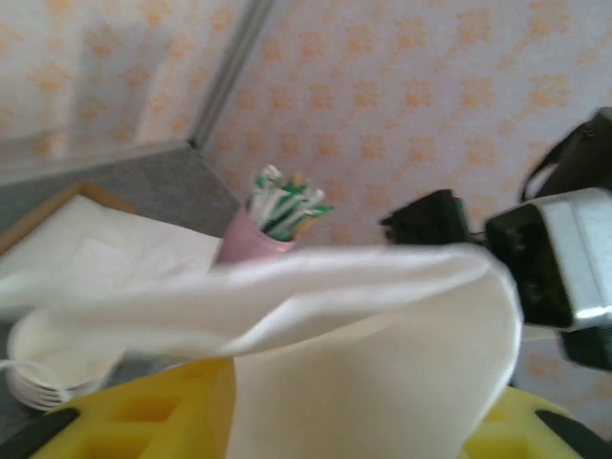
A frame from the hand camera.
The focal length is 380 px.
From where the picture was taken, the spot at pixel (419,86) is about 24.5 inches away.
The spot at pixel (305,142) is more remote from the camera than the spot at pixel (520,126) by 8.5 inches.
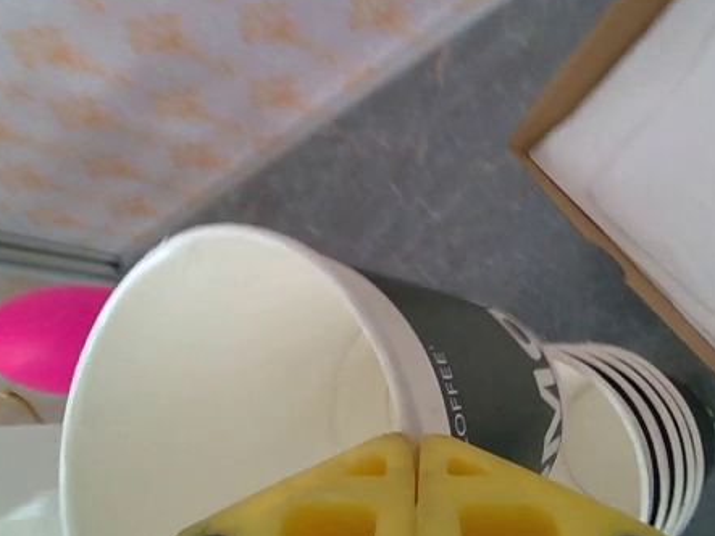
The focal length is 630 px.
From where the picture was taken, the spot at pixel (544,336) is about 16.2 inches away.
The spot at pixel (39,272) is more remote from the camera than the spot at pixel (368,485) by 31.0 inches.
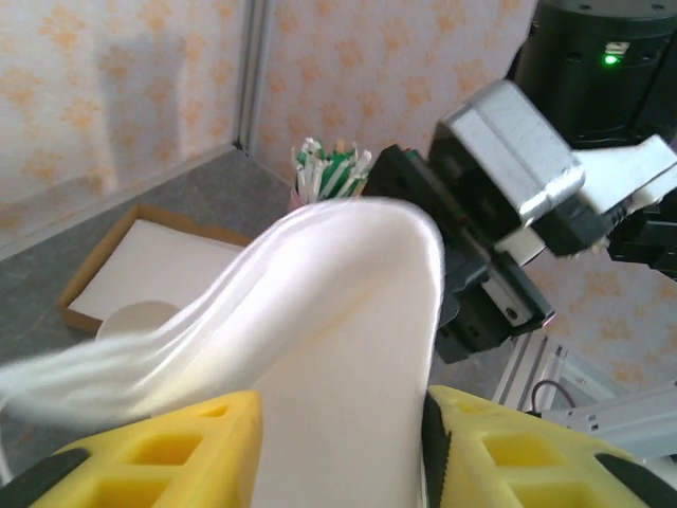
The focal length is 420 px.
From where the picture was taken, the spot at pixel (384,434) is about 3.6 inches away.
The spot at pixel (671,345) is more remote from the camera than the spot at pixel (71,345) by 4.4 inches.
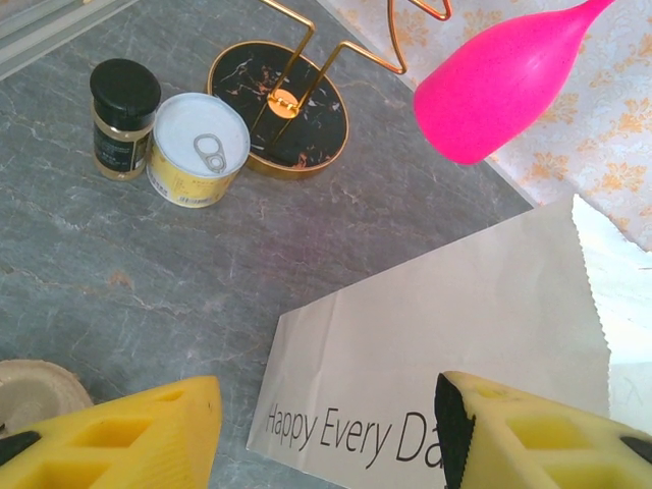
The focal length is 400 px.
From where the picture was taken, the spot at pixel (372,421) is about 7.4 inches away.
